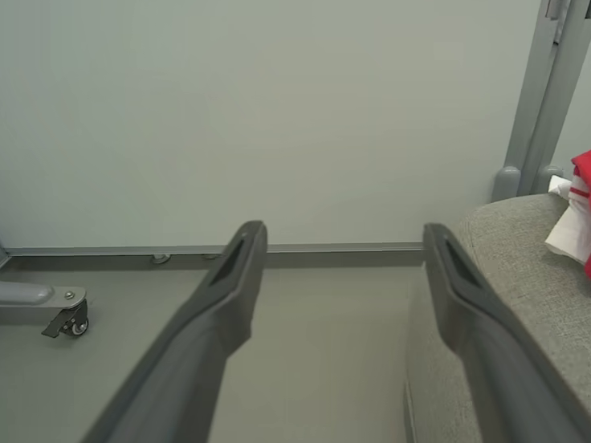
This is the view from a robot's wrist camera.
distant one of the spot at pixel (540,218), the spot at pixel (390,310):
the spot at pixel (390,310)
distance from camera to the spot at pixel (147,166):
27 in
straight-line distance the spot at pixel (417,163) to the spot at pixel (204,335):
24 in
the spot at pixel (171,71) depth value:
23 in
